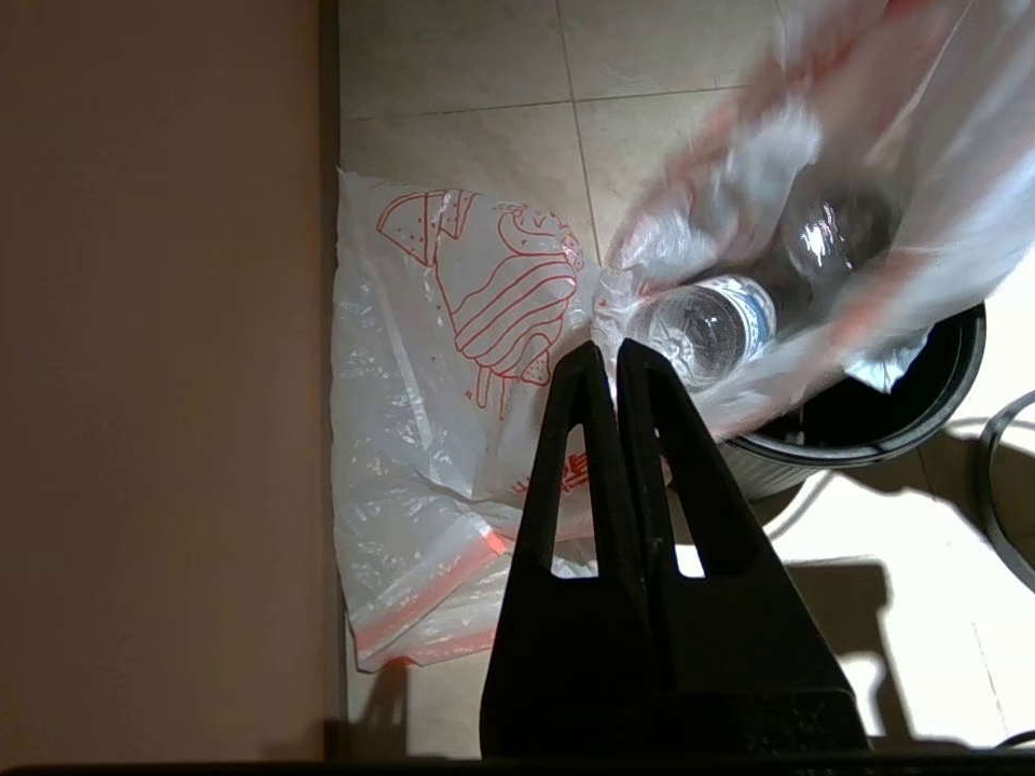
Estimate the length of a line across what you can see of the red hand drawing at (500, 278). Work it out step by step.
Real size ≈ 13.6 cm
Opposite edges: (446, 309), (575, 237)
Size in pixels = √((575 − 446)² + (309 − 237)²) = 148 px
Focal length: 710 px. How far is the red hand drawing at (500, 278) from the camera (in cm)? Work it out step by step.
Depth = focal length × real size / size in pixels = 710 × 13.6 / 148 = 65.2 cm
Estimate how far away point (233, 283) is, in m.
0.441
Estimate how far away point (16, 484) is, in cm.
21.9
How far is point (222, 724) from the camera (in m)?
0.356
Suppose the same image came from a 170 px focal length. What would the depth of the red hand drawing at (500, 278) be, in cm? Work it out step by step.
Depth = focal length × real size / size in pixels = 170 × 13.6 / 148 = 15.6 cm
